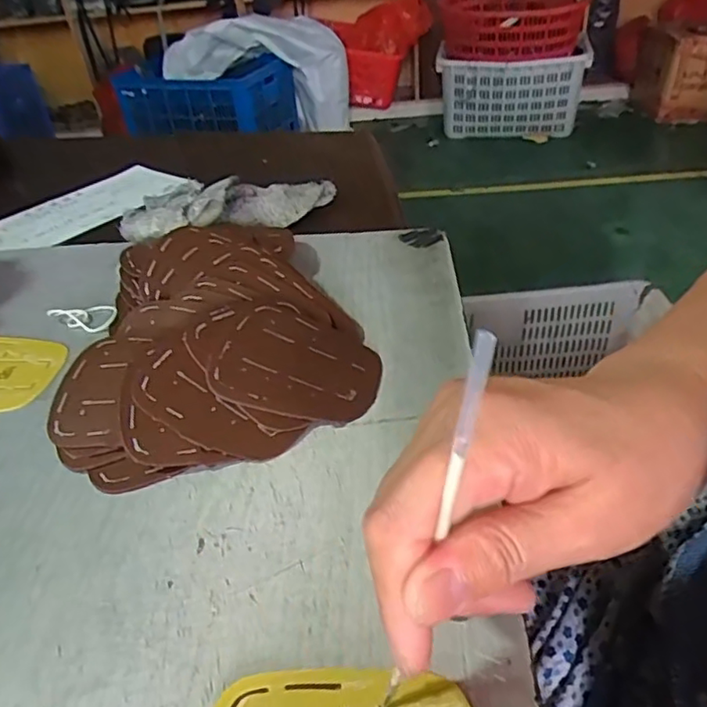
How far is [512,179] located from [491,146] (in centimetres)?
34.2

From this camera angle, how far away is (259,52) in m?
2.281

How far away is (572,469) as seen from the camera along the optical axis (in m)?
0.174

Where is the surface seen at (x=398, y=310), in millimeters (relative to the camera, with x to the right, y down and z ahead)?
(28, -27, 379)

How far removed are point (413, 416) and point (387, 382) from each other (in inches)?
1.06

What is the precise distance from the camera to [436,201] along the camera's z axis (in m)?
2.225

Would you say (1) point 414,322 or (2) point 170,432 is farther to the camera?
(1) point 414,322

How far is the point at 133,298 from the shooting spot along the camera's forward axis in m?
0.374

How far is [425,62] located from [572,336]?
1868mm

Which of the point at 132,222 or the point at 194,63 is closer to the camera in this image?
the point at 132,222

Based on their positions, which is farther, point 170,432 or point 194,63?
point 194,63

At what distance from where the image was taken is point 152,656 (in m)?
0.217

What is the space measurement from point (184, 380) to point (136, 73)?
228.3cm

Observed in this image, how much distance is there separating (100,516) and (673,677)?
0.845ft

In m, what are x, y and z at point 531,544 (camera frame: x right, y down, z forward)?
(0.051, 0.055, 0.174)

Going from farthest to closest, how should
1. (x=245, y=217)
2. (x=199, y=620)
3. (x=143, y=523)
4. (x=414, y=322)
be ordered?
1. (x=245, y=217)
2. (x=414, y=322)
3. (x=143, y=523)
4. (x=199, y=620)

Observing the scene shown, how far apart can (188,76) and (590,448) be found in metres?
2.326

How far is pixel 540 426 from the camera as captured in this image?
174 mm

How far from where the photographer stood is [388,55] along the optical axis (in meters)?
2.584

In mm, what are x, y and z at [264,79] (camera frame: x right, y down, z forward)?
(-344, -1063, 2367)

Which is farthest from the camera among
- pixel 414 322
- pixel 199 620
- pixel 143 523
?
pixel 414 322

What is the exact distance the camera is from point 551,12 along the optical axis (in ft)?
7.681

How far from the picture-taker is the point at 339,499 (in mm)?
266
